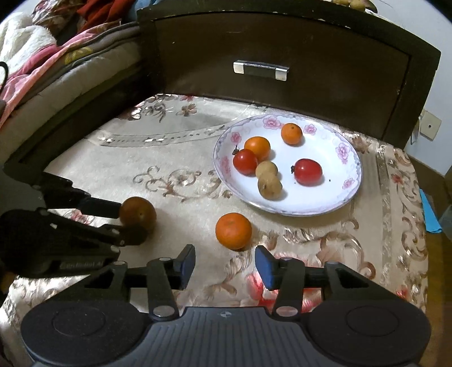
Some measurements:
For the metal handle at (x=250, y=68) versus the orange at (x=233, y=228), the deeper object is the metal handle.
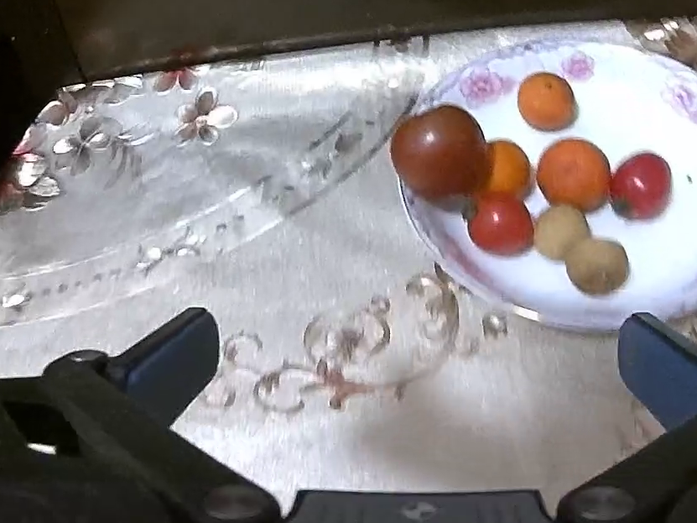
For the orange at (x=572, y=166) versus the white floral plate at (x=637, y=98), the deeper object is the white floral plate.
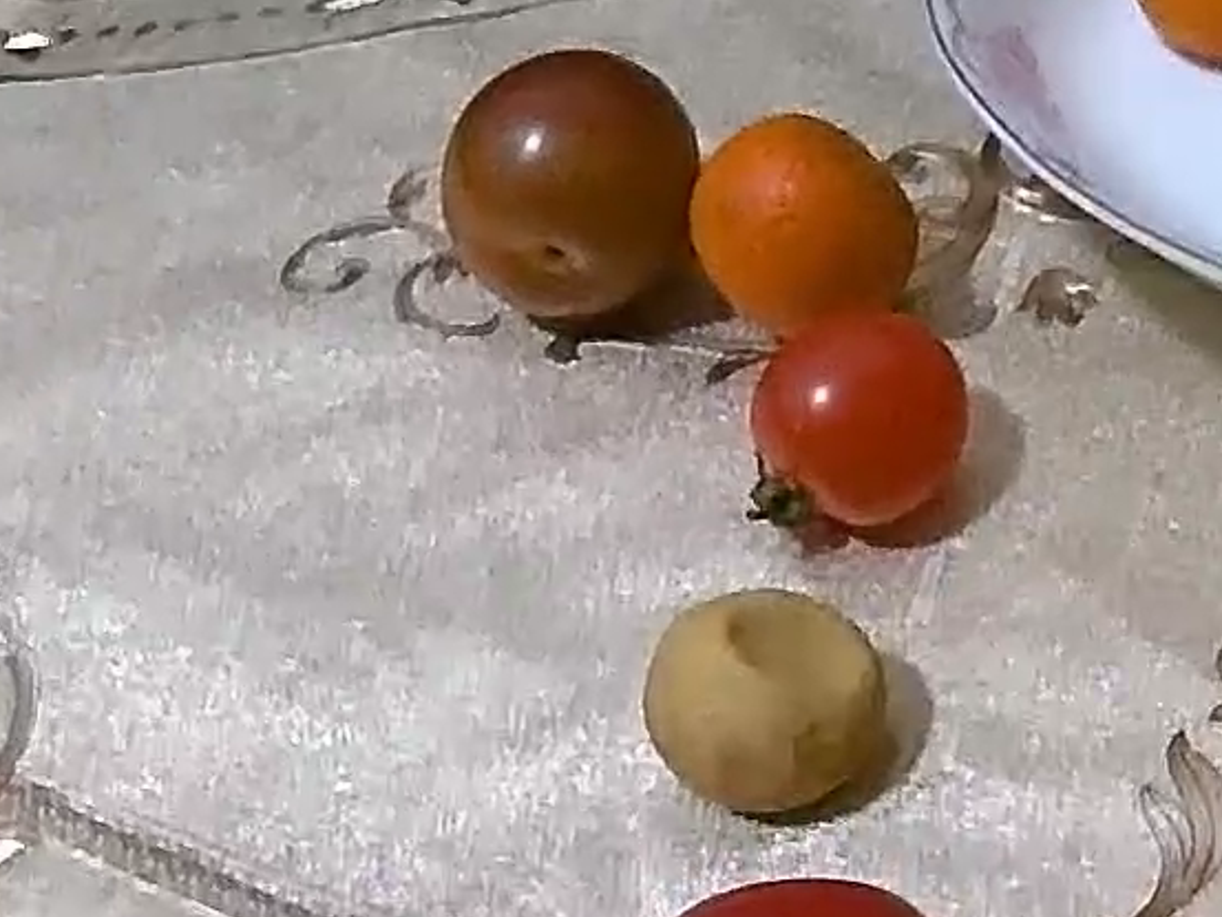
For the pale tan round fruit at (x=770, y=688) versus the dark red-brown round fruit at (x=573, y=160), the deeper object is the dark red-brown round fruit.
